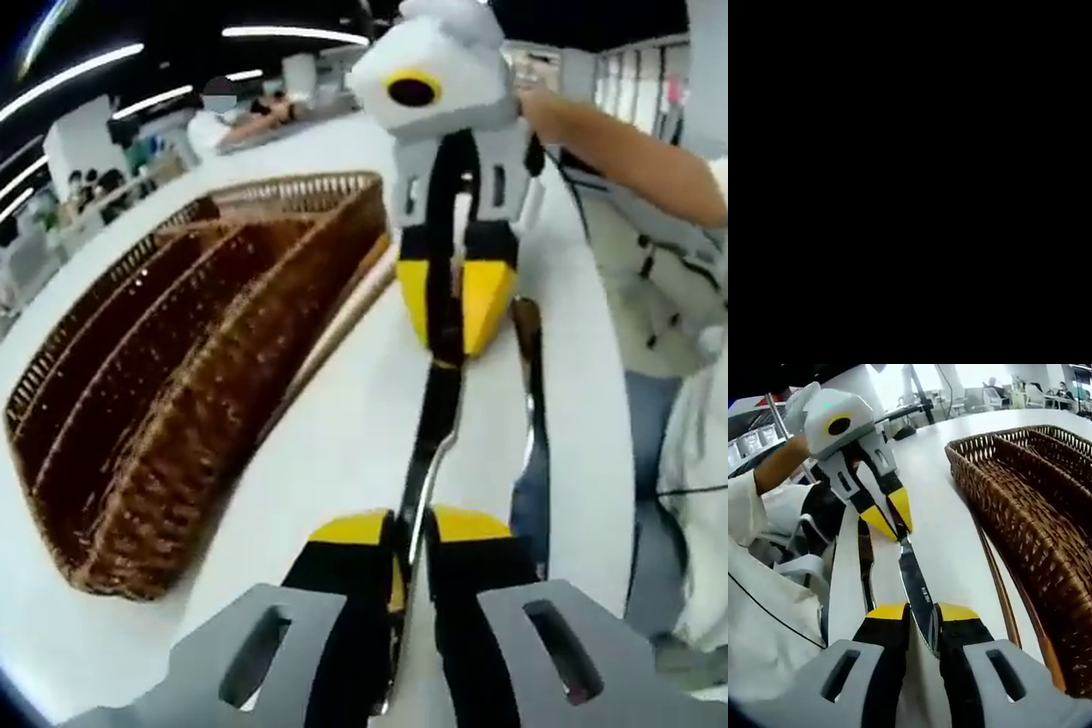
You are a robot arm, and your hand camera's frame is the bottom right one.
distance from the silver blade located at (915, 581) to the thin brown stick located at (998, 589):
7 cm
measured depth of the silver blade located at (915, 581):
15 cm
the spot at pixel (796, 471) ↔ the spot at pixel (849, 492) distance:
236 cm
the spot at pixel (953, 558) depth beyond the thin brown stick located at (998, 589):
3 cm
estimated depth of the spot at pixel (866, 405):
11 cm
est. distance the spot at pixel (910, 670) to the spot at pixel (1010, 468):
27 cm
